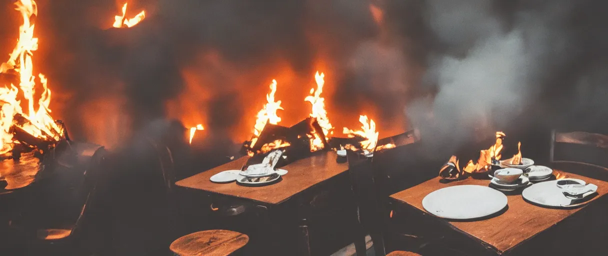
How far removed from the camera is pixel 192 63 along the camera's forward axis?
4.80 meters

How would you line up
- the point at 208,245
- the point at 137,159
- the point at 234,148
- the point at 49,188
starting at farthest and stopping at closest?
1. the point at 234,148
2. the point at 137,159
3. the point at 49,188
4. the point at 208,245

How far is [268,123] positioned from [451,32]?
2272mm

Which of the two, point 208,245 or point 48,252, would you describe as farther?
point 48,252

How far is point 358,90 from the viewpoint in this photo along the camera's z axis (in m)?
5.42

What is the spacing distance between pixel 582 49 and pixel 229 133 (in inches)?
148

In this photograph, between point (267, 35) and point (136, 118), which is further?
point (267, 35)

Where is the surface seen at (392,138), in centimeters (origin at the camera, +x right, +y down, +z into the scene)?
(72, 9, 339)

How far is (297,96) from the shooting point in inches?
217

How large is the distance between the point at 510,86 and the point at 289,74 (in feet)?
8.48

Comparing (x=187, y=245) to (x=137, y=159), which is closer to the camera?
(x=187, y=245)

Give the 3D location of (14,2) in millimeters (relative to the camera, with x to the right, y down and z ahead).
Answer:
(-2665, -1156, 3867)

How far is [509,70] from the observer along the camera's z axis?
13.9ft

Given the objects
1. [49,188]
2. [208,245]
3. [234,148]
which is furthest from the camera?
[234,148]

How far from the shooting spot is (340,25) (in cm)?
537

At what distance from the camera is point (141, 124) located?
14.6 ft

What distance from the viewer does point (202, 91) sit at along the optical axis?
4910 millimetres

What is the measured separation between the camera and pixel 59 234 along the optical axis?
123 inches

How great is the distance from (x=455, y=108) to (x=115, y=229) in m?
3.79

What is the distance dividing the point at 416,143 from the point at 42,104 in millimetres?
3418

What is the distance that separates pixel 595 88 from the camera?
3.80m

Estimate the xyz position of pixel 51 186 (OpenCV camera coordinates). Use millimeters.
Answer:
(-2153, 502, 3590)

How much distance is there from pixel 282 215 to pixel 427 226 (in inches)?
41.5
